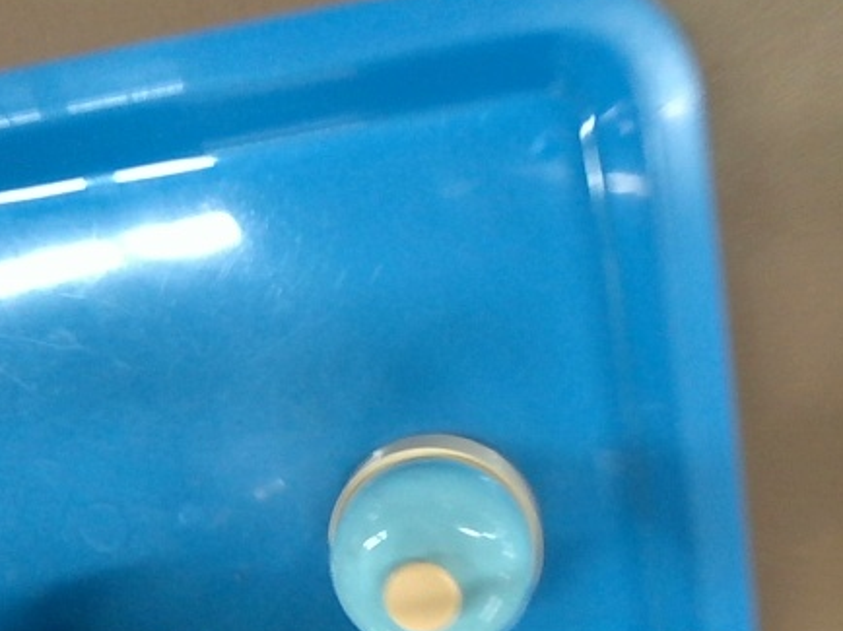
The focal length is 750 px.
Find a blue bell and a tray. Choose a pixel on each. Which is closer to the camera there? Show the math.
Blue bell: pixel (438, 573), depth: about 20.7 cm
Tray: pixel (96, 379), depth: about 23.6 cm
Depths: 20.7 < 23.6
Answer: blue bell
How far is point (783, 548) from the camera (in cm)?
24.2
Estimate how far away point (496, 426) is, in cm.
23.3
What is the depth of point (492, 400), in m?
0.231
